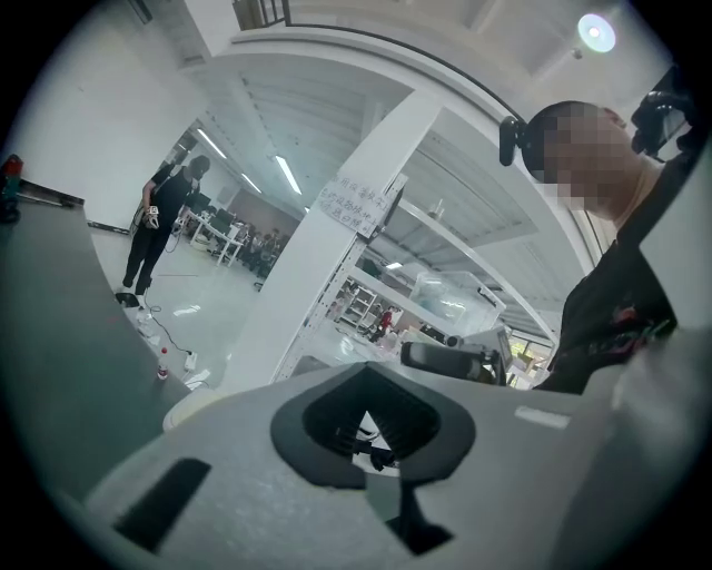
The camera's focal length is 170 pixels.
Seen from the camera, the spot at x=457, y=393 lies at a depth of 2.5in.
Comparing how far the spot at x=244, y=376 and the spot at x=316, y=166 are from the camera, the nearer is the spot at x=244, y=376.
Behind the spot at x=394, y=156, at a greater camera distance, sits the spot at x=218, y=234, by 99.6in.
In camera coordinates, the spot at x=266, y=344 has a depth of 25.6in.
The depth at the spot at x=344, y=190 is 26.5in.
